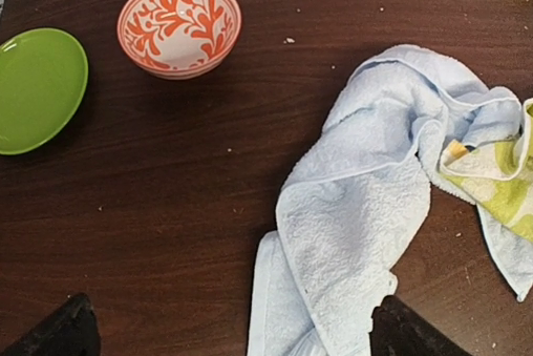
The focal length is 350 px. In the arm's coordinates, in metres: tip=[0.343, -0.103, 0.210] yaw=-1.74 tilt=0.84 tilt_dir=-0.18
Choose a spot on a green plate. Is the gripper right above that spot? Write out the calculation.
Green plate: at (27, 89)
Where the gripper would land: (230, 297)
Offset right in the image ≈ -0.221 m
Offset up in the image ≈ 0.193 m
Image right, in the arm's axes = (cos(yaw), sin(yaw)) = (cos(-1.74), sin(-1.74)) = (-0.168, -0.986)
Image up, in the arm's axes = (-sin(yaw), cos(yaw)) = (0.986, -0.168)
Move = offset right × image right + offset up × image up = -0.221 × (-0.168, -0.986) + 0.193 × (0.986, -0.168) = (0.227, 0.185) m
Target = tip + move = (0.343, -0.103) + (0.227, 0.185) = (0.570, 0.082) m
Distance to move = √(0.227² + 0.185²) = 0.293 m
Lined up (within 0.02 m)? 0.293 ≥ 0.02, so no
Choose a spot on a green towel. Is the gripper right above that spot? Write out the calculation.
Green towel: at (508, 175)
Where the gripper would land: (230, 297)
Offset right in the image ≈ 0.264 m
Offset up in the image ≈ 0.086 m
Image right, in the arm's axes = (cos(yaw), sin(yaw)) = (cos(-1.74), sin(-1.74)) = (-0.168, -0.986)
Image up, in the arm's axes = (-sin(yaw), cos(yaw)) = (0.986, -0.168)
Move = offset right × image right + offset up × image up = 0.264 × (-0.168, -0.986) + 0.086 × (0.986, -0.168) = (0.040, -0.275) m
Target = tip + move = (0.343, -0.103) + (0.040, -0.275) = (0.383, -0.378) m
Distance to move = √(0.040² + (-0.275)²) = 0.278 m
Lined up (within 0.02 m)? 0.278 ≥ 0.02, so no
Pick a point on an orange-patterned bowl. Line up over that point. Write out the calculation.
Orange-patterned bowl: at (178, 26)
Where the gripper would land: (230, 297)
Offset right in the image ≈ -0.055 m
Offset up in the image ≈ 0.259 m
Image right, in the arm's axes = (cos(yaw), sin(yaw)) = (cos(-1.74), sin(-1.74)) = (-0.168, -0.986)
Image up, in the arm's axes = (-sin(yaw), cos(yaw)) = (0.986, -0.168)
Move = offset right × image right + offset up × image up = -0.055 × (-0.168, -0.986) + 0.259 × (0.986, -0.168) = (0.265, 0.011) m
Target = tip + move = (0.343, -0.103) + (0.265, 0.011) = (0.608, -0.092) m
Distance to move = √(0.265² + 0.011²) = 0.265 m
Already lined up (within 0.02 m)? 0.265 ≥ 0.02, so no
